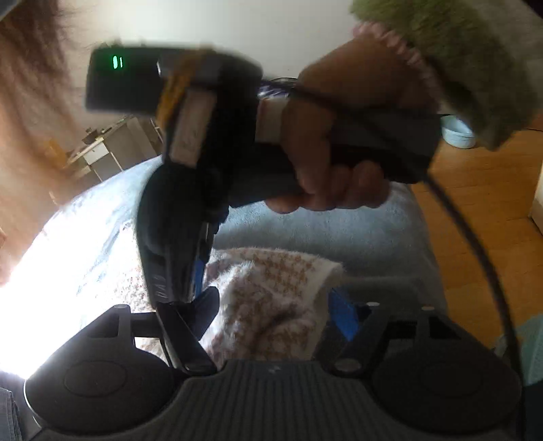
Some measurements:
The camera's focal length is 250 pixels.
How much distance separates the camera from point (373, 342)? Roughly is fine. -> It's 0.07 m away.
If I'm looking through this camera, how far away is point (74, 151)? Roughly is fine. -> About 1.65 m.
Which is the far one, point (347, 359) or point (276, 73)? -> Point (276, 73) is farther.
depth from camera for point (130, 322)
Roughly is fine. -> About 0.08 m from the camera.
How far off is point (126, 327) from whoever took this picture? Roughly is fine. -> Approximately 0.07 m.
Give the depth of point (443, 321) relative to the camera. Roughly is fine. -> That's 0.08 m.
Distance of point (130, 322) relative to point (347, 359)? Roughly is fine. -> Close to 0.08 m.
